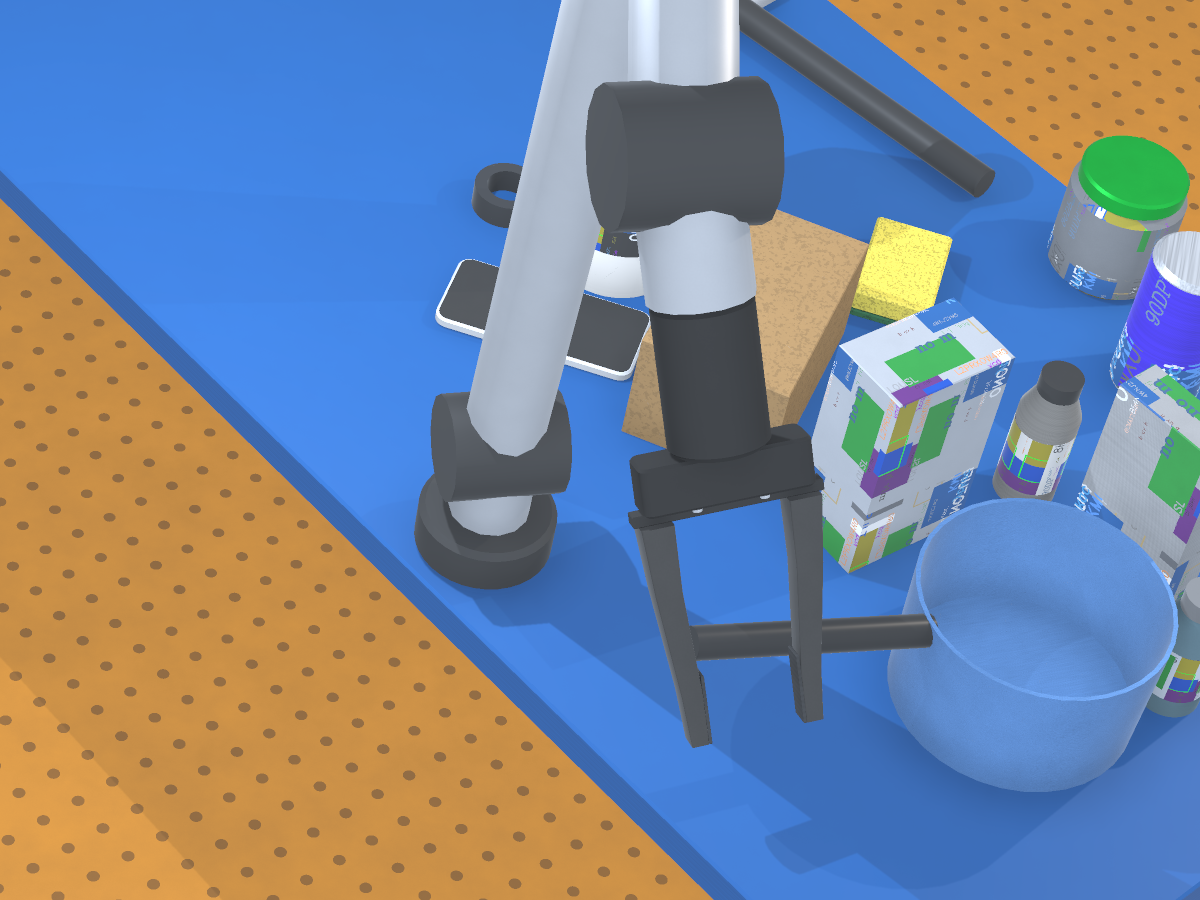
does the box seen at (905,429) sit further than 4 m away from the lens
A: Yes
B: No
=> B
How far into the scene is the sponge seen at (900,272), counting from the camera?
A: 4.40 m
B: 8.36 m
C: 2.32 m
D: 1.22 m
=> C
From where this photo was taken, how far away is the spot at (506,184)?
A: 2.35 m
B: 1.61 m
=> A
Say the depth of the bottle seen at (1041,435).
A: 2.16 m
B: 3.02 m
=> A
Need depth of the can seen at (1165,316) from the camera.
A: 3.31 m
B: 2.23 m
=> B
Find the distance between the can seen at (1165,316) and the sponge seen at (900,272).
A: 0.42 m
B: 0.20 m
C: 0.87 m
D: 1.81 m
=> B
